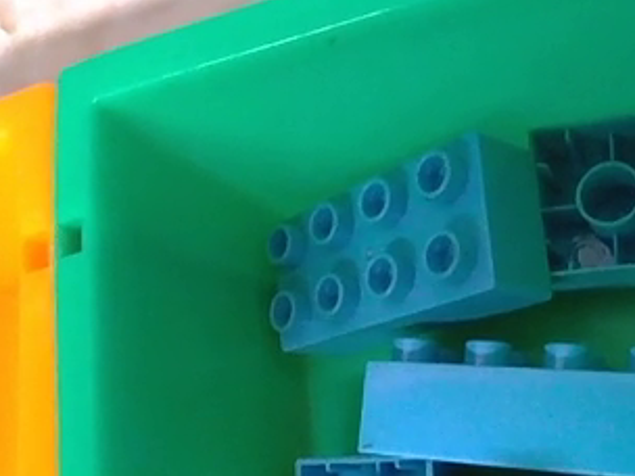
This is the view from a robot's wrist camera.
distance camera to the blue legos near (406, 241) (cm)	17.2
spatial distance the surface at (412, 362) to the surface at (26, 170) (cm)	8.5
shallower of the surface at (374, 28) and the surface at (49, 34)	surface at (374, 28)
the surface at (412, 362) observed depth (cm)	16.5
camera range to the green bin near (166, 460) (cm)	15.5
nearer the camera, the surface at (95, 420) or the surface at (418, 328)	surface at (95, 420)
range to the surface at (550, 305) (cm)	18.4
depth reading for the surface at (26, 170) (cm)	16.6
